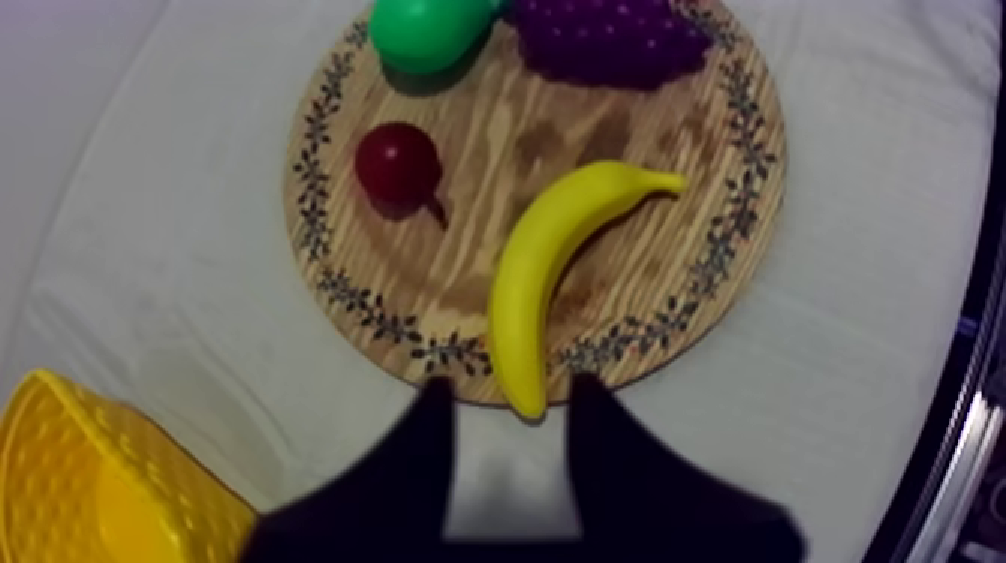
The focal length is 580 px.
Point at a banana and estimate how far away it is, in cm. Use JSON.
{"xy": [547, 262], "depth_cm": 30.5}
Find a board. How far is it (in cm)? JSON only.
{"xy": [644, 292], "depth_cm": 32.1}
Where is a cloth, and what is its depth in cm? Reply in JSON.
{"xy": [180, 255], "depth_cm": 41.8}
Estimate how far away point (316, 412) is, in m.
0.36
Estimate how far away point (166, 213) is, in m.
0.43
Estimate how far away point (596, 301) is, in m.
0.33
